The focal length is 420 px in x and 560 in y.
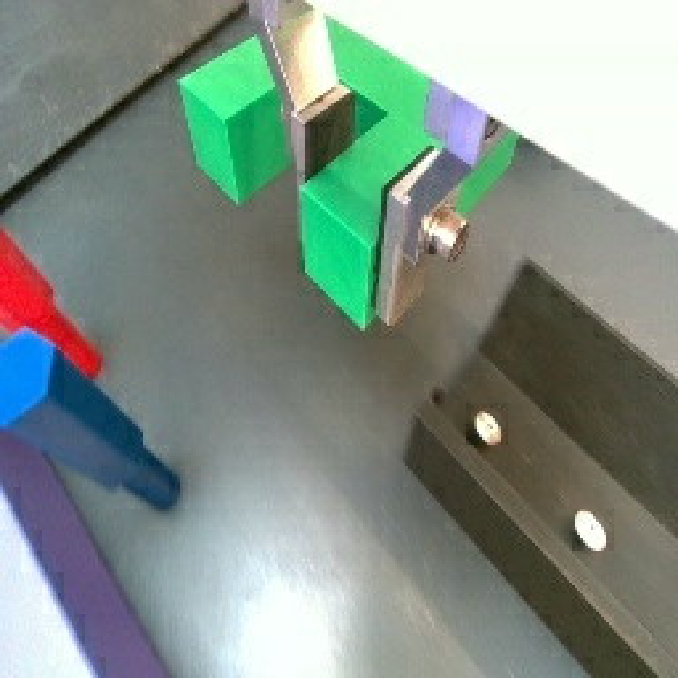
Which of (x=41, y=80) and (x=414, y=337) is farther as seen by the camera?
(x=41, y=80)

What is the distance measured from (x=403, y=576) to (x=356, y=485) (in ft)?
0.118

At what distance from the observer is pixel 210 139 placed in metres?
0.172

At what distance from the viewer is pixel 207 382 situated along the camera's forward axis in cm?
22.0

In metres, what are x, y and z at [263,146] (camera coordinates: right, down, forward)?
(-0.029, -0.063, 0.178)

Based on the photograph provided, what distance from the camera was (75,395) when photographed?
122mm

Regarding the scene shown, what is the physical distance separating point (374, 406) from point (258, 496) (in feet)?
0.215

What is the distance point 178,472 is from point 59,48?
0.233 meters

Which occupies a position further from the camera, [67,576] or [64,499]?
[64,499]

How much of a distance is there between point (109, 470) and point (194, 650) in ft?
0.241

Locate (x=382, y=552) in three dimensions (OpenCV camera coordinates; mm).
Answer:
(23, 71, 185)

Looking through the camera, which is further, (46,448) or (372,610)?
(372,610)

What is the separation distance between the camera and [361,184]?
14.2 cm

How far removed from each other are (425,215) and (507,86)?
1.77 inches

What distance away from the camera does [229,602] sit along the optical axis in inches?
7.13

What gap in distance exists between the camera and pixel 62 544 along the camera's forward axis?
0.162 m

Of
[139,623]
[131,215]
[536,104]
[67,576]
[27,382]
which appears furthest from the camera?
[131,215]

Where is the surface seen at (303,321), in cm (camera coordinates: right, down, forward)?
(-1.5, -0.8, 23.0)

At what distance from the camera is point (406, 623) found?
0.174 metres

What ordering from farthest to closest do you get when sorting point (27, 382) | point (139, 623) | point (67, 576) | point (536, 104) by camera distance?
point (139, 623) → point (67, 576) → point (27, 382) → point (536, 104)

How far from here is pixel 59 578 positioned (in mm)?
144

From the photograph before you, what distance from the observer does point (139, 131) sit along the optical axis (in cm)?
29.3

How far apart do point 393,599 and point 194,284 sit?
0.543ft
